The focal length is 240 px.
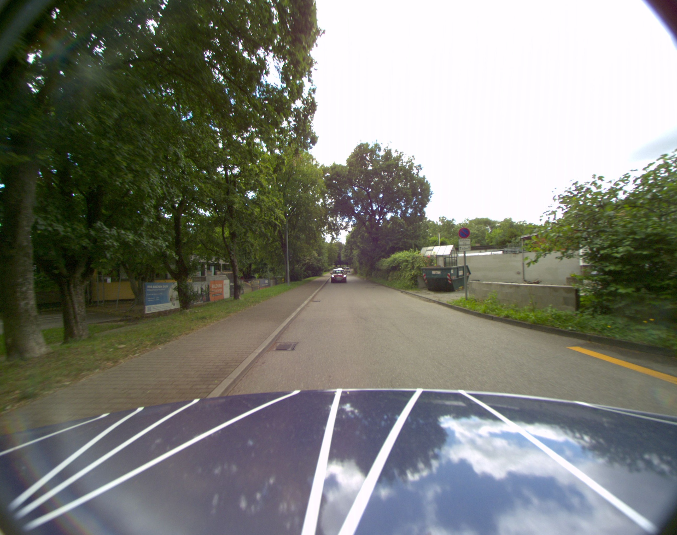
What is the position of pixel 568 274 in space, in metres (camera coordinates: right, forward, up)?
(13.38, 13.87, -0.28)

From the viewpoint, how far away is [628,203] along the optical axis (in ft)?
16.6

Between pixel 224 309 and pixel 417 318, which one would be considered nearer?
pixel 417 318

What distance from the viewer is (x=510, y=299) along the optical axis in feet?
24.0

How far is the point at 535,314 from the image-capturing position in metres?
6.53

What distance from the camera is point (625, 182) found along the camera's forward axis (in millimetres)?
5434

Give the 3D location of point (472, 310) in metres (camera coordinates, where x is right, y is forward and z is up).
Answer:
(4.51, 8.05, -1.36)

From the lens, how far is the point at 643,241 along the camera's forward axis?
445 centimetres

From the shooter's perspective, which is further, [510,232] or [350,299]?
[510,232]

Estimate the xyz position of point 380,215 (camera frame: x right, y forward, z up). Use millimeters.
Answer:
(6033, 34974, 8023)

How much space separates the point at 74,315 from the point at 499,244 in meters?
31.7

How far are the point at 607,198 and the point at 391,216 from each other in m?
39.6

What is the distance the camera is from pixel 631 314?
460 cm

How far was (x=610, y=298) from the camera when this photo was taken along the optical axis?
4.84 metres

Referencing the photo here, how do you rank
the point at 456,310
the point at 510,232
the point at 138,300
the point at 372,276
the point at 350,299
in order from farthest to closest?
the point at 372,276
the point at 510,232
the point at 138,300
the point at 350,299
the point at 456,310

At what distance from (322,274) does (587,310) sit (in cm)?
4600

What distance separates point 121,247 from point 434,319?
9.06 m

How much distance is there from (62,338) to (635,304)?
39.4 ft

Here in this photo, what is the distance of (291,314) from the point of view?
8.58 metres

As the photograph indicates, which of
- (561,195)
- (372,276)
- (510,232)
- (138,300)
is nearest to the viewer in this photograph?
(561,195)

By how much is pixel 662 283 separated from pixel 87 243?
1071 centimetres

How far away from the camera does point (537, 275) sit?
14831mm

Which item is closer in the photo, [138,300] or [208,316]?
[208,316]
